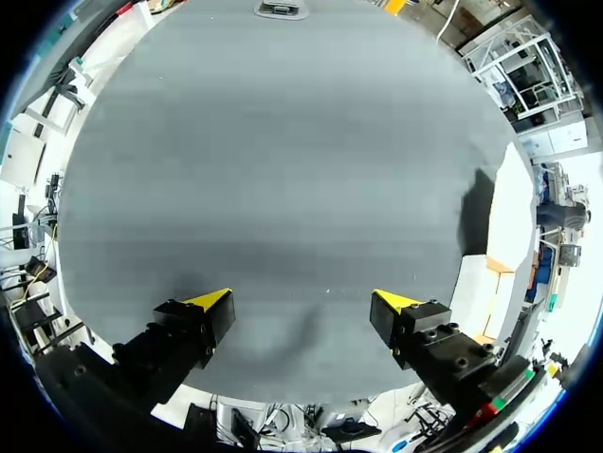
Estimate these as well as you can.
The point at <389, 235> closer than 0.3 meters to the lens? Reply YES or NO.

YES

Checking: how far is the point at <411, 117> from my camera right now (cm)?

It's roughly 19.3 centimeters from the lens.

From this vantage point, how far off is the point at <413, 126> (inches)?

It's 7.6 inches away.

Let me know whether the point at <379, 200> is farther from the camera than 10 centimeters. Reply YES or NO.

YES

